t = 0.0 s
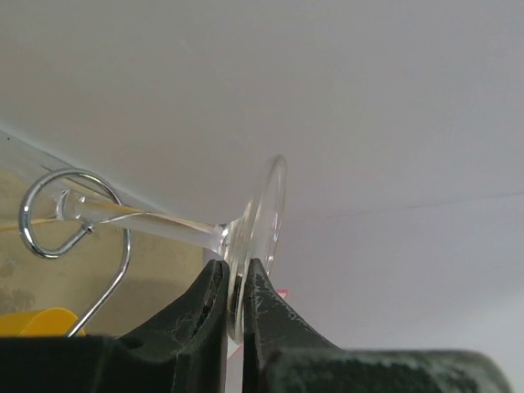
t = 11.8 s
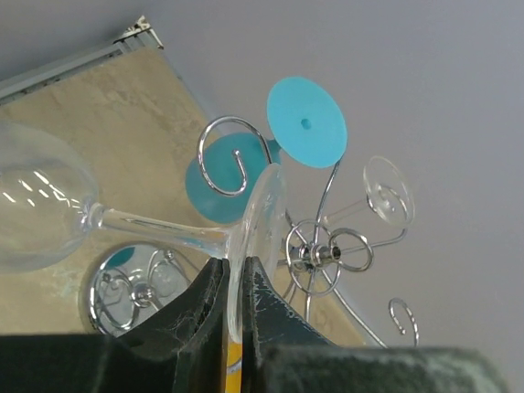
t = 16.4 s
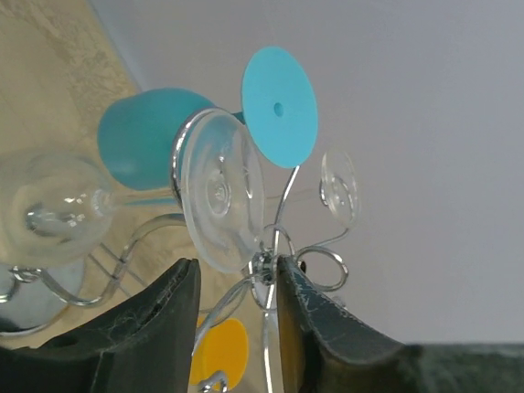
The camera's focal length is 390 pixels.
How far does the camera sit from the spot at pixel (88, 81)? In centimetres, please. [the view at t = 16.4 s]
It's roughly 52.3 cm from the lens.
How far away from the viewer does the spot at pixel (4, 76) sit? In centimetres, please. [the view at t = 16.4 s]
Maybe 43.0 cm.
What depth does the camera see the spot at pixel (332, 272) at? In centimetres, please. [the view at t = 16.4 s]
About 71.4 cm from the camera.
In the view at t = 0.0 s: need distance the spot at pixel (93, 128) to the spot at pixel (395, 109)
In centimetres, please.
Somewhere around 38.7 cm.
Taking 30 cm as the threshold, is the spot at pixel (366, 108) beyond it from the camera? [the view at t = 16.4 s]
yes
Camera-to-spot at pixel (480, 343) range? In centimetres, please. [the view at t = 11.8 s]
67.5 cm or so.
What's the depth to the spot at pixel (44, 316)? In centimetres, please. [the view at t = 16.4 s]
42.2 cm from the camera.
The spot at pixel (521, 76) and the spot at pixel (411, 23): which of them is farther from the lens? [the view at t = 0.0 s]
It would be the spot at pixel (521, 76).
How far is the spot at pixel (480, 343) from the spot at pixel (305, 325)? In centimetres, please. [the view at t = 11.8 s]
Roughly 73.3 cm in a straight line.
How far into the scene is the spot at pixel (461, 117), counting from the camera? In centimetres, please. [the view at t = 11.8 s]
The camera is 48.8 cm from the spot at pixel (461, 117).
